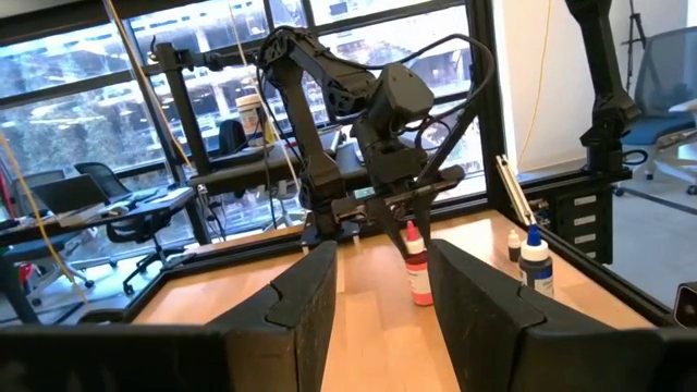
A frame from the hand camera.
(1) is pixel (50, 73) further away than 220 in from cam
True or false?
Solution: False
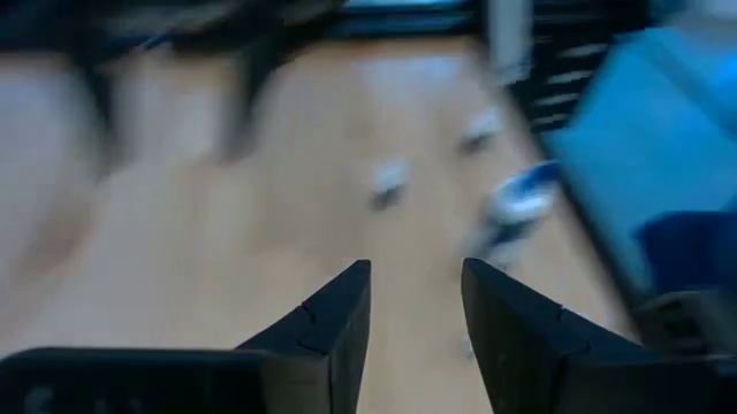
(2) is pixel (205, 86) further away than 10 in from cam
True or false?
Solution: True
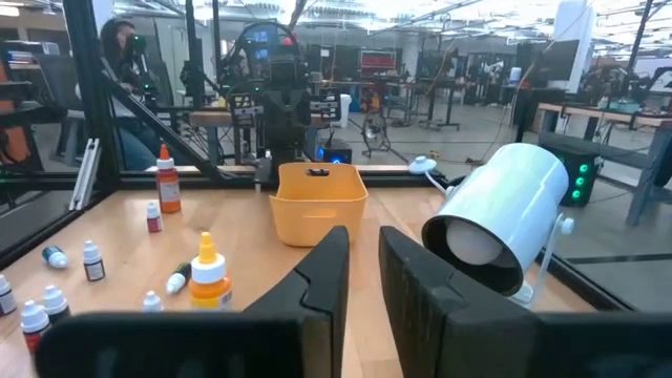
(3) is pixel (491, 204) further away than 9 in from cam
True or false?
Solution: True
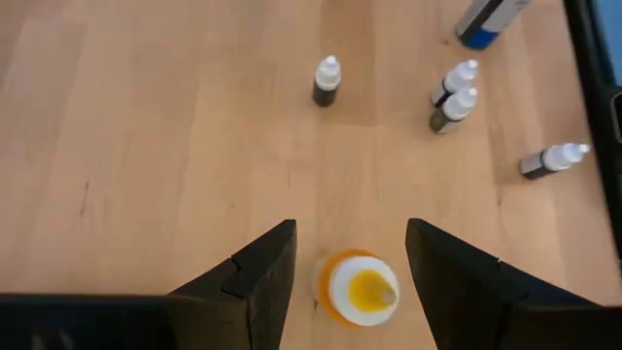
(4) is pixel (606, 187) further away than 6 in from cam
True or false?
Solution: True
